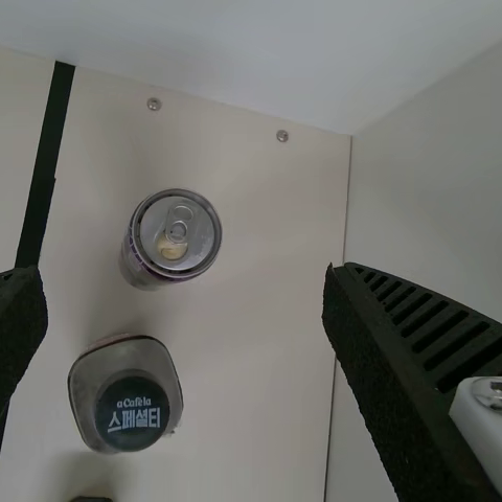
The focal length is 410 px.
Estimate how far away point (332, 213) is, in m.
0.447
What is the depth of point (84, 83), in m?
0.394
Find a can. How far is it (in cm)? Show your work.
Pixel: (173, 240)
Opposite edges: (157, 194), (179, 281)
Span in the image = √((179 − 157)² + (281 − 194)²) = 90 px
True span ≈ 5.3 cm
Depth = focal length × true span ÷ span in the image = 410 × 5.3 ÷ 90 = 24.1 cm
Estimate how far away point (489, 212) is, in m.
0.279
